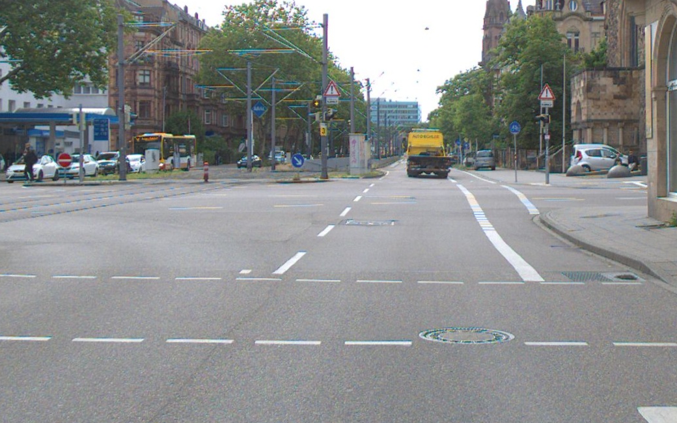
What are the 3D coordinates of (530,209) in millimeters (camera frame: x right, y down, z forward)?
(4971, -30, 27025)

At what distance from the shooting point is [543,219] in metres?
23.6

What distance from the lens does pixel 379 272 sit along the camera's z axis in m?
13.0

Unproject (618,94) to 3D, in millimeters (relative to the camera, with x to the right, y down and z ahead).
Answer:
(19142, -7625, 70436)

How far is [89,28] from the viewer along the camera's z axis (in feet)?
255

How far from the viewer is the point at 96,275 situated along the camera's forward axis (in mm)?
12623

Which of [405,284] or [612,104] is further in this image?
[612,104]

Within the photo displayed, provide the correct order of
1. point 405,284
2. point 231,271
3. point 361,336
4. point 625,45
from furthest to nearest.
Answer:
1. point 625,45
2. point 231,271
3. point 405,284
4. point 361,336

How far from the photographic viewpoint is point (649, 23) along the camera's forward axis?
2111 centimetres

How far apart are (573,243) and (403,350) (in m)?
11.4

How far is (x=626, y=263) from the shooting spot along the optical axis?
14.4 meters

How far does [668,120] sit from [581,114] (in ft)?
186

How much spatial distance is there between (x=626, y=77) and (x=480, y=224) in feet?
169

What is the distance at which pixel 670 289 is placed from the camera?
1131 cm

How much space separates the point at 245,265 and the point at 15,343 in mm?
5711

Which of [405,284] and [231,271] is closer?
[405,284]

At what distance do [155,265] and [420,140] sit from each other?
53.2 meters

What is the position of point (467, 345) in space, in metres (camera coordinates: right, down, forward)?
(0.97, 0.96, 7.92)

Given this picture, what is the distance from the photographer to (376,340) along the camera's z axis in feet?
27.4

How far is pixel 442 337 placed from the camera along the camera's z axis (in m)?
8.28

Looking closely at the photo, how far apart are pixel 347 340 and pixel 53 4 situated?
70.8 meters

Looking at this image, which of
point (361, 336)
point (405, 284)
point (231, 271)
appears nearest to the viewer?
point (361, 336)
